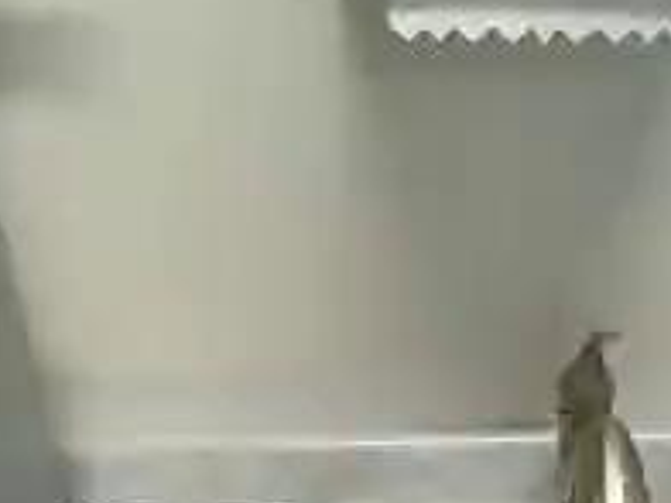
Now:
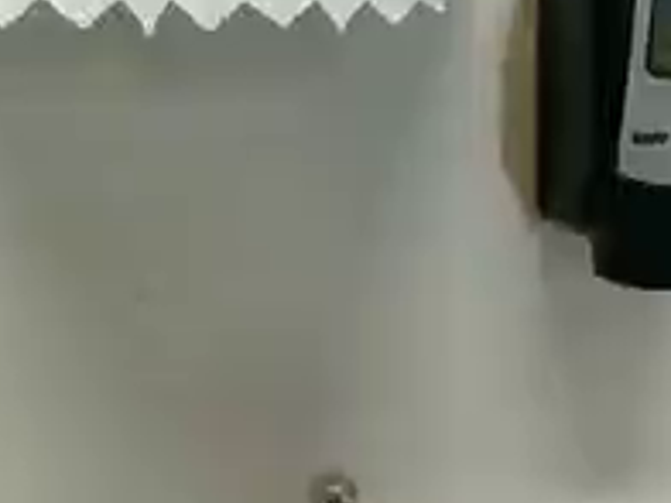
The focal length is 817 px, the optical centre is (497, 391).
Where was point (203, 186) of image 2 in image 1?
[512, 145]
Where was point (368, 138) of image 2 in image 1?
[623, 115]
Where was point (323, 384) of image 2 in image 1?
[572, 289]
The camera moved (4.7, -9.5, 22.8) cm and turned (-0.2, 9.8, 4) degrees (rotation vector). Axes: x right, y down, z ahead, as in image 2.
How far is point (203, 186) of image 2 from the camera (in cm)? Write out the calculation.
Match in image 1: (512, 145)
Lens distortion: small
Without the rotation = (512, 145) rotated by (0.2, -9.8, -4) degrees = (354, 143)
Disparity in x = 354 - 203 = 151 px
Pixels from centre = 354 - 497 = -143 px
Depth = (focal length · move right - pixels from centre · move ahead) / disparity = (817 · 4.7 - (-143) · 22.8) / 151 = (3839.9 - (-3260.4)) / 151 = 7100.3 / 151 = 47.0 cm
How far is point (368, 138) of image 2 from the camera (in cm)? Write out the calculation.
Match in image 1: (623, 115)
Lens distortion: small
Without the rotation = (623, 115) rotated by (0.2, -9.8, -4) degrees = (463, 111)
Disparity in x = 463 - 368 = 95 px
Pixels from centre = 463 - 497 = -34 px
Depth = (focal length · move right - pixels from centre · move ahead) / disparity = (817 · 4.7 - (-34) · 22.8) / 95 = (3839.9 - (-775.2)) / 95 = 4615.1 / 95 = 48.6 cm
